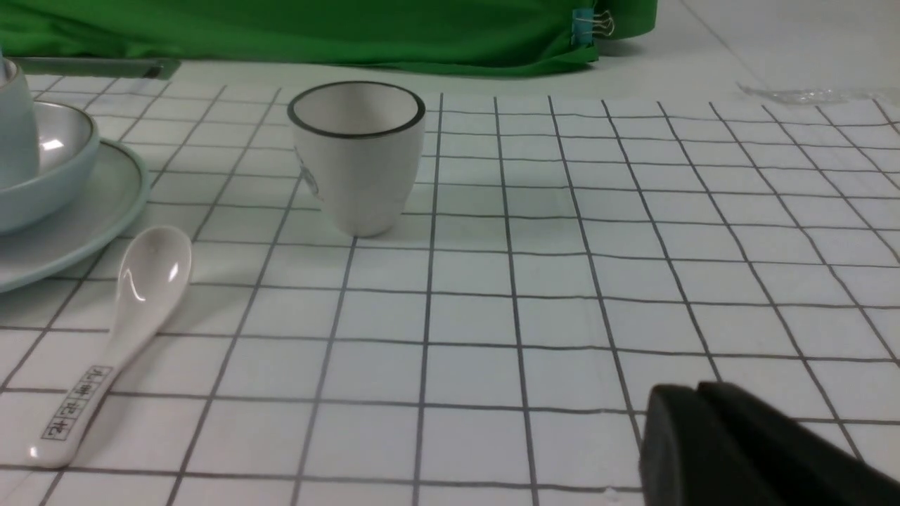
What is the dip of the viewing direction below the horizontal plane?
37°
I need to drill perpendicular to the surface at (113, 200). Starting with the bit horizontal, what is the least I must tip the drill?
85°
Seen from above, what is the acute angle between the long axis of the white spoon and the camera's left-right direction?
90°
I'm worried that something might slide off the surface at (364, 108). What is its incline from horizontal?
57°
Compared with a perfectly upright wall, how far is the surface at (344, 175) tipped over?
11°
